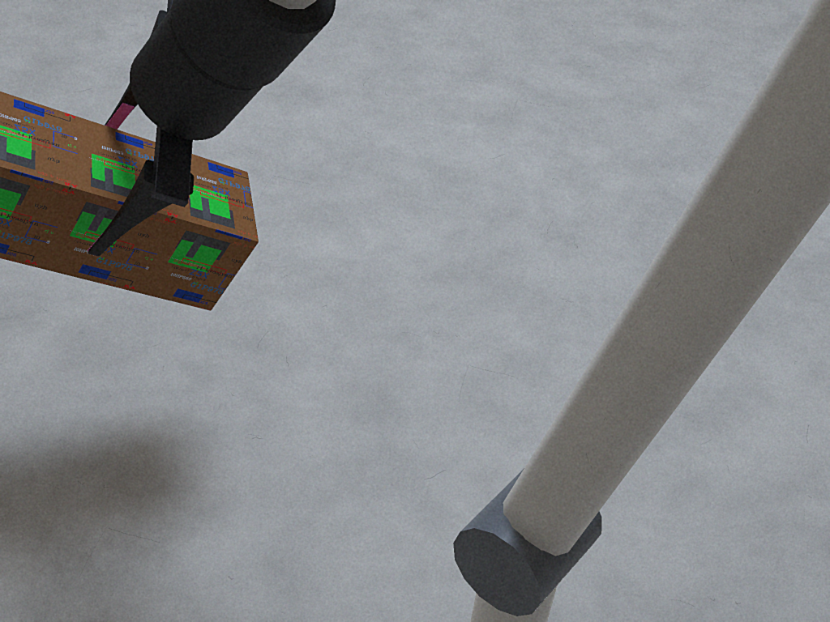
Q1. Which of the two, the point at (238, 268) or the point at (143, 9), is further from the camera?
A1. The point at (143, 9)

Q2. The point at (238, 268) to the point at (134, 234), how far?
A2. 7.5 cm

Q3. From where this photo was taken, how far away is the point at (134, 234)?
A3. 71.1 cm

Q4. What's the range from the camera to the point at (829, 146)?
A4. 37.1 cm

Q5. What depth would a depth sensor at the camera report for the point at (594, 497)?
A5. 53.6 cm

